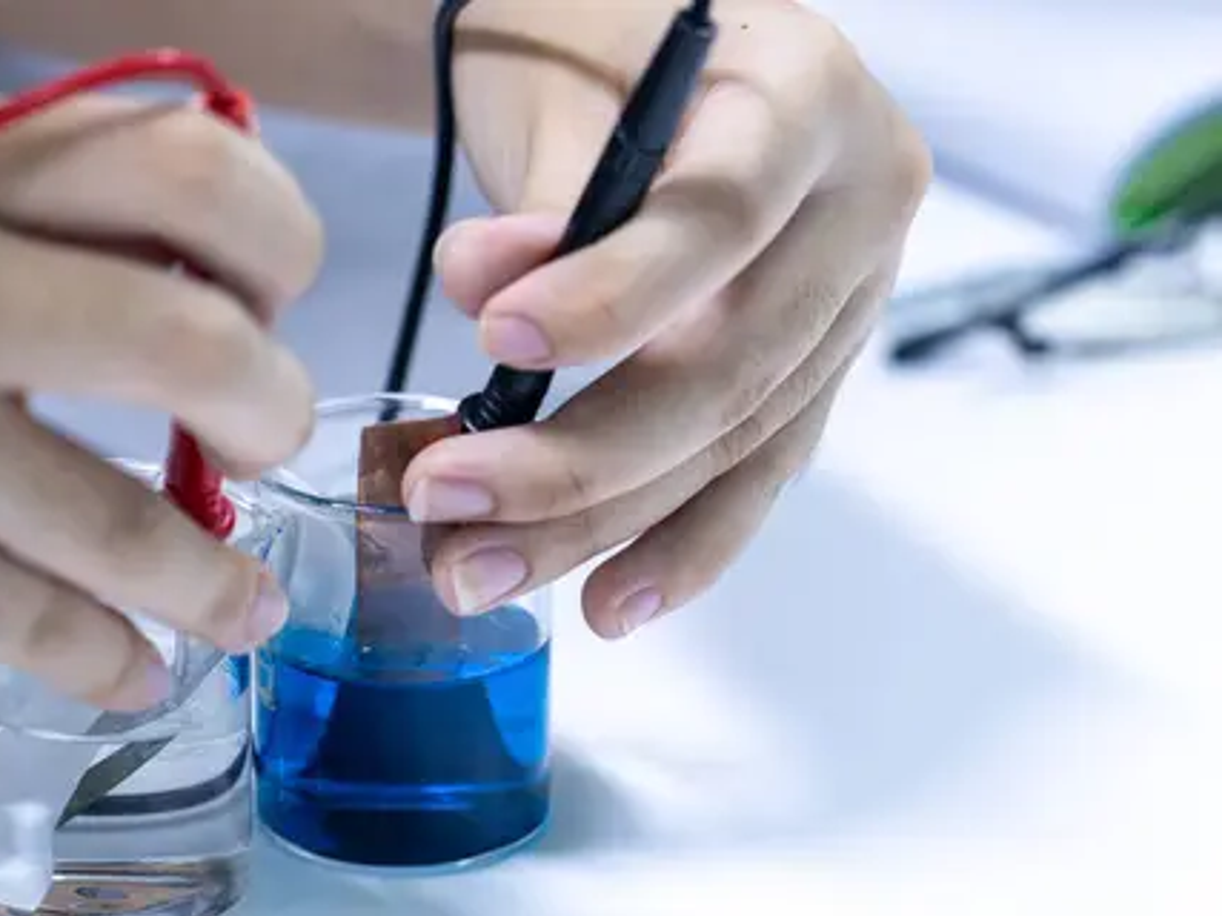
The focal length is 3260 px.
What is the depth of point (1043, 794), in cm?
58.3
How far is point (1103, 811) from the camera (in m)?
0.58
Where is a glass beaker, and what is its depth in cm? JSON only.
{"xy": [107, 794], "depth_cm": 52.7}
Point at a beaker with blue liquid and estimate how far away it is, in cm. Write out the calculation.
Pixel: (390, 682)
Opposite edges: (321, 407), (436, 871)
Apparent size = sqrt((436 - 321)**2 + (871 - 407)**2) = 478 px
Real size ~ 8.1 cm
Depth = focal length * real size / apparent size = 3260 * 8.1 / 478 = 55.2 cm
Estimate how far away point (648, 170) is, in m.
0.50
